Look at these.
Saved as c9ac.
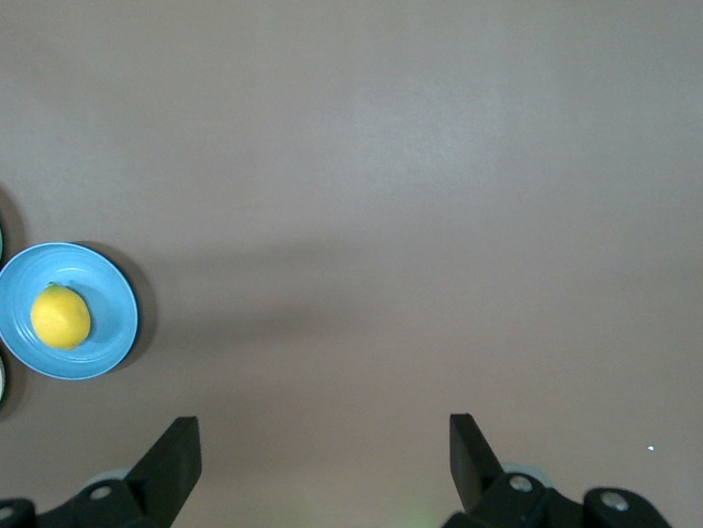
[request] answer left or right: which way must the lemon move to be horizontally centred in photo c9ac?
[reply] Right.
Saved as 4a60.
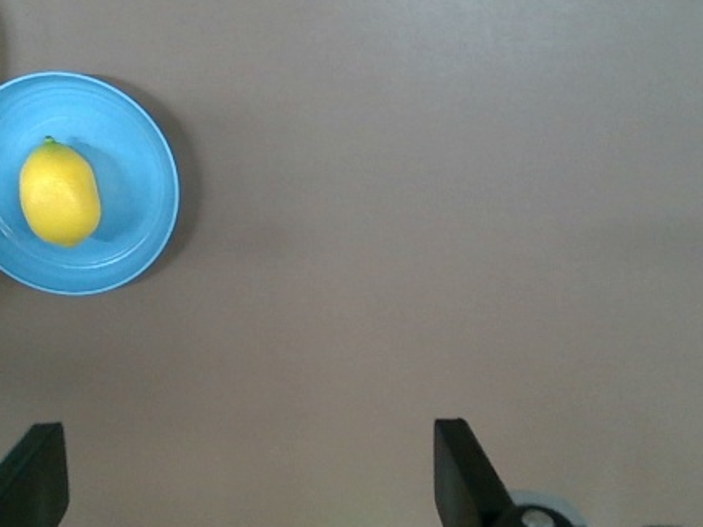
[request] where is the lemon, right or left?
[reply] Left.
